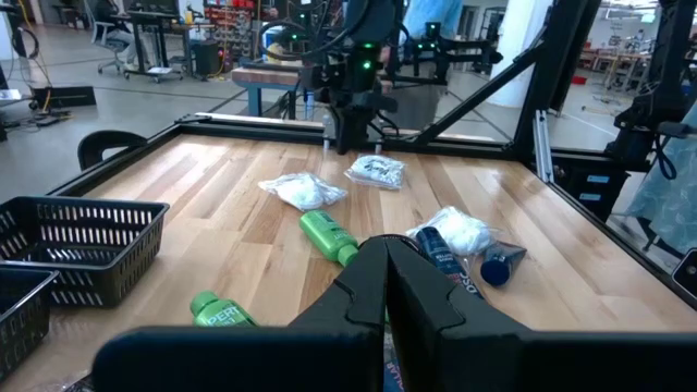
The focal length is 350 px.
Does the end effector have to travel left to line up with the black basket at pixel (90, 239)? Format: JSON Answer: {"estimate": true}
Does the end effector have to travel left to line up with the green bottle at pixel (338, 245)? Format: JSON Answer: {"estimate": true}
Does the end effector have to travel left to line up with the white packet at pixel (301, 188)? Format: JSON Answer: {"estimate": true}
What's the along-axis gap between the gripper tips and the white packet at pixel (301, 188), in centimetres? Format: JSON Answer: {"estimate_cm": 38}
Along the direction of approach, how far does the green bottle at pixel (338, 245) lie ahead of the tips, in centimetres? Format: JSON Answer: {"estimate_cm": 24}
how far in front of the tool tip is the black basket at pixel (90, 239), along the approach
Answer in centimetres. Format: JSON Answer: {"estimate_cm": 24}
